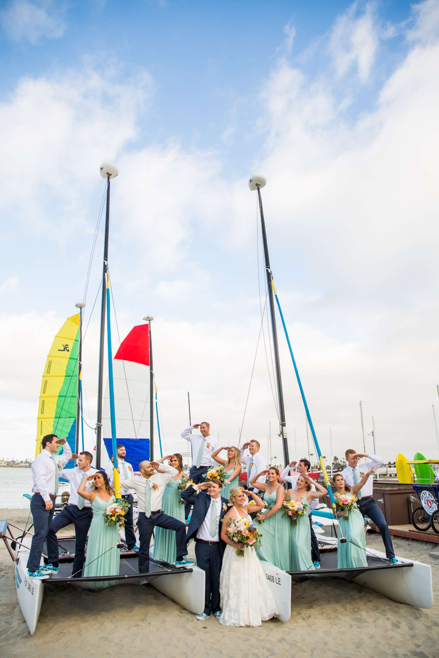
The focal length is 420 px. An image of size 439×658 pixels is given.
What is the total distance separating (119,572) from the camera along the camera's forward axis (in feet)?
20.3

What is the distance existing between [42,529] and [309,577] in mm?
3905

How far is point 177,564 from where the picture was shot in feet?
19.8

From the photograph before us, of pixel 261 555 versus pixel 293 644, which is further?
pixel 261 555

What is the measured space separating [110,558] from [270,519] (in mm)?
2378

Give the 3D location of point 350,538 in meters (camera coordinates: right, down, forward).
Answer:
(1.90, 3.05, 6.13)

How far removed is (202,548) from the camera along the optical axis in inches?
225

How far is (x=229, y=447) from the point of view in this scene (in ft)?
24.7

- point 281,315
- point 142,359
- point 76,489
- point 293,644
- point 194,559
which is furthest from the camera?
point 142,359

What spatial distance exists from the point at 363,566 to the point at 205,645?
2.49 meters

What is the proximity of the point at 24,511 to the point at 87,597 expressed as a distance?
15039 millimetres

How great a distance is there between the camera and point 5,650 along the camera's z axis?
4.69m

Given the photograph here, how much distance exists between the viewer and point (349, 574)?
20.9 ft

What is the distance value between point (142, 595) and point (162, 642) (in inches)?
65.4

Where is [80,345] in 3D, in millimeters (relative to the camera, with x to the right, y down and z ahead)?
(-5783, 668, 17547)

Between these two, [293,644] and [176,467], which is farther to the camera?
[176,467]

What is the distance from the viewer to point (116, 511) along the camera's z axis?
5621 millimetres

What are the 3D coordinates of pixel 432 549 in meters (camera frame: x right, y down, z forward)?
(4.73, 4.90, 9.35)

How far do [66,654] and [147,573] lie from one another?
1.23 metres

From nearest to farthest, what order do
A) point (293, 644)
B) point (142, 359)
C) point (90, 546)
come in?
point (293, 644), point (90, 546), point (142, 359)

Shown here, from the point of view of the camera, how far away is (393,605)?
5984 mm

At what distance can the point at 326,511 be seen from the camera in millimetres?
11508
